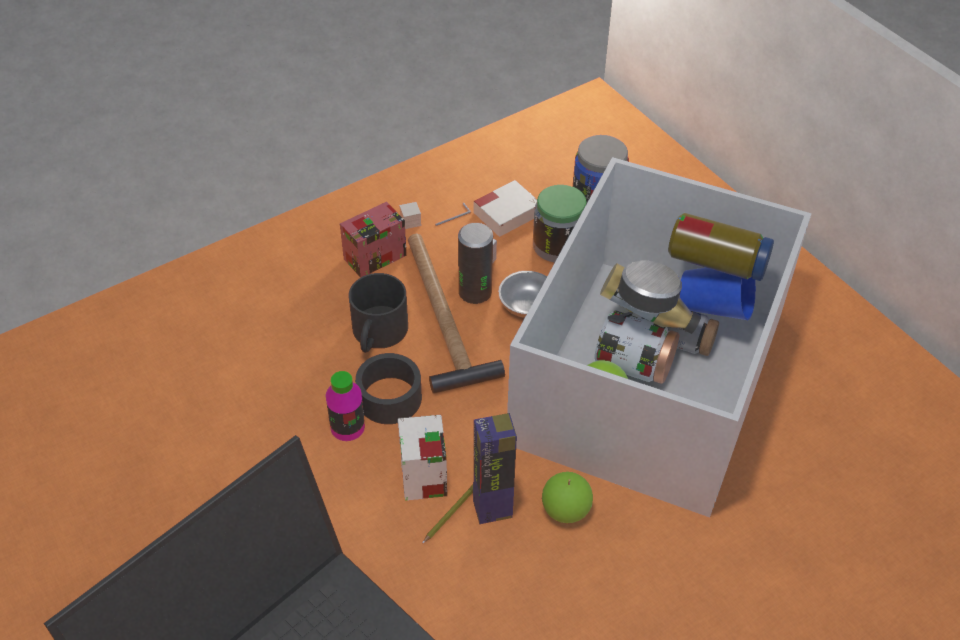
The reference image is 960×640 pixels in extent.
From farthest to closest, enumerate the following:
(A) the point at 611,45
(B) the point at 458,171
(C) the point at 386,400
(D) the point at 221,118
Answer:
(D) the point at 221,118
(A) the point at 611,45
(B) the point at 458,171
(C) the point at 386,400

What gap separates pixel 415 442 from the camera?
154.9 centimetres

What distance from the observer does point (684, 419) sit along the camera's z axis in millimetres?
1463

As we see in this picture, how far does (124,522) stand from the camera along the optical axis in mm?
1577

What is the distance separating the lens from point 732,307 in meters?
1.69

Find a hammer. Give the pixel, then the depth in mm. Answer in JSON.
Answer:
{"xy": [449, 330], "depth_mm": 1773}

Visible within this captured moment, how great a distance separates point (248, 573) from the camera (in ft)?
4.68

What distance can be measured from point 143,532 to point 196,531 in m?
0.26

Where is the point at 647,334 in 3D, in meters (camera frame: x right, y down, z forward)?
(0.242, 0.021, 1.687)

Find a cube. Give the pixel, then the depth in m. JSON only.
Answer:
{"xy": [410, 215], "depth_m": 1.933}

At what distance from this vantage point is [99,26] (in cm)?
372.8

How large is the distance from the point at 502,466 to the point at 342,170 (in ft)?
6.38

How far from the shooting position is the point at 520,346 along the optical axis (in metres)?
1.50

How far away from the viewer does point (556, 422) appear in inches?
62.12

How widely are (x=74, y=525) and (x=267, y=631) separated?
1.057 ft

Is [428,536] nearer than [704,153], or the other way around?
[428,536]

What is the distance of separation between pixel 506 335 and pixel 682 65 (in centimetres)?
60.8

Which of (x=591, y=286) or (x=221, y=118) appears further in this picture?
(x=221, y=118)

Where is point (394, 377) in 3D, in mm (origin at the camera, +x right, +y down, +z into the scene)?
(-127, 86, 1741)
